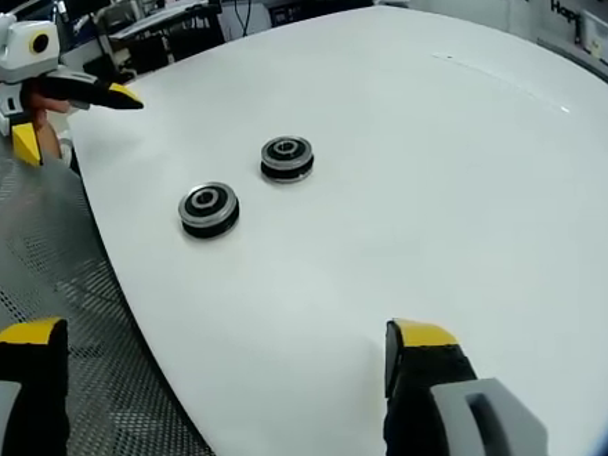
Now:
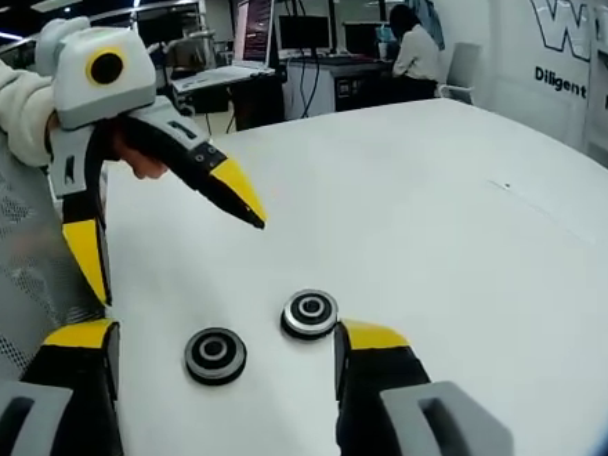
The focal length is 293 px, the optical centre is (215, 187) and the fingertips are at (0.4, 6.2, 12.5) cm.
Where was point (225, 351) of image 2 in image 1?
[217, 197]
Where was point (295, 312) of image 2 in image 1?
[271, 153]
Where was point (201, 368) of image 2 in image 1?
[195, 218]
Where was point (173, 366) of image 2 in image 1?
[169, 233]
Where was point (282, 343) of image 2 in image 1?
[266, 186]
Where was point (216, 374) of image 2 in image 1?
[211, 220]
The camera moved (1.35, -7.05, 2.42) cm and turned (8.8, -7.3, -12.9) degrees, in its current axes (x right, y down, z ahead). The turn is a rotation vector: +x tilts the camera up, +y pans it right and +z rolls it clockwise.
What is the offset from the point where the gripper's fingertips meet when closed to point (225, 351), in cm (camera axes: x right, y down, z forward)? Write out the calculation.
In image 1: (217, 197)
Lens distortion: too large to triangulate
Estimated depth ~ 17.7 cm
Right of the camera ~ 0.7 cm
Down from the camera ~ 11.2 cm
From the fingertips = (right, down, depth) - fingertips = (0.7, 11.2, 17.7) - (0.4, 6.2, 12.5) = (0.3, 5.0, 5.2) cm
Would closing now pinch that exact spot? no
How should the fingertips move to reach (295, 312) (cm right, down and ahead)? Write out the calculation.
In image 1: (271, 153)
Lens distortion: too large to triangulate
Estimated depth ~ 19.7 cm
Right of the camera ~ 5.8 cm
Down from the camera ~ 9.3 cm
From the fingertips = (right, down, depth) - fingertips = (5.8, 9.3, 19.7) - (0.4, 6.2, 12.5) = (5.4, 3.1, 7.2) cm
Would closing now pinch that exact spot? no
